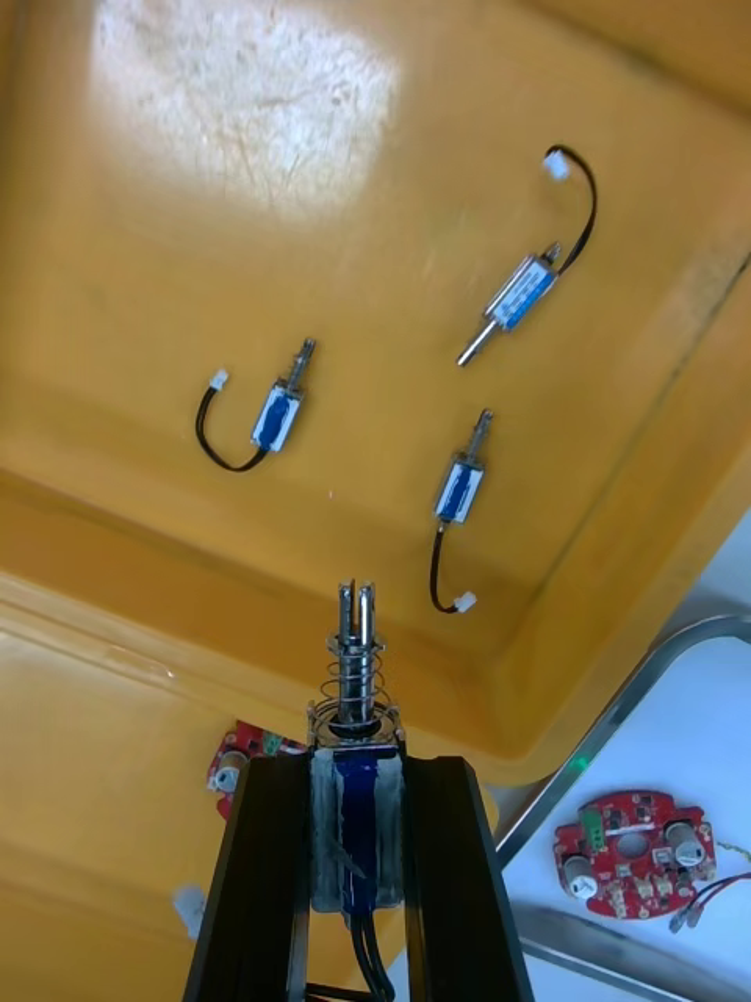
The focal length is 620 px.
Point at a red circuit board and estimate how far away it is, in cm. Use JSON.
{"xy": [629, 854], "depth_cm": 36.4}
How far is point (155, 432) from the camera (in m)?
0.294
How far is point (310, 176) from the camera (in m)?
0.250
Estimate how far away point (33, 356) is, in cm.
28.3
